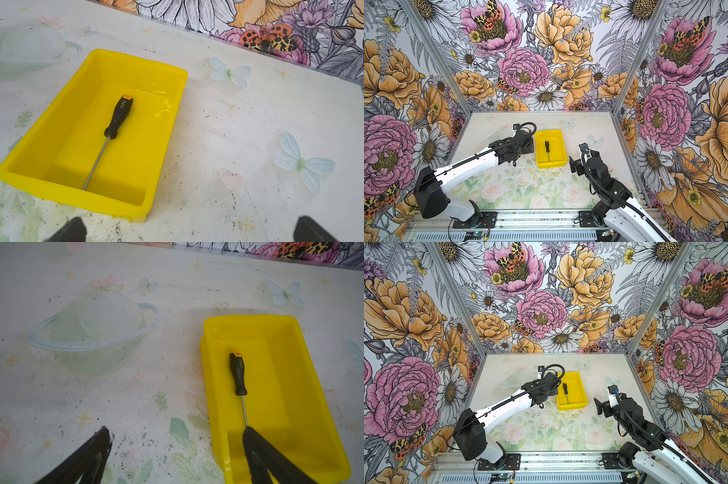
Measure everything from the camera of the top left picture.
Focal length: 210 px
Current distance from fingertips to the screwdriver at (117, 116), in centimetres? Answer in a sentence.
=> The Euclidean distance from the gripper fingertips to the screwdriver at (117, 116) is 29.8 cm.
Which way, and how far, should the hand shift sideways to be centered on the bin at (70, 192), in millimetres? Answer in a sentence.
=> The side offset from the fingertips to the bin at (70, 192) works out to 129 mm left.
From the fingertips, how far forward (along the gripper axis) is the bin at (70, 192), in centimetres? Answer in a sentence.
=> To be level with the bin at (70, 192), the gripper must still advance 10.7 cm.
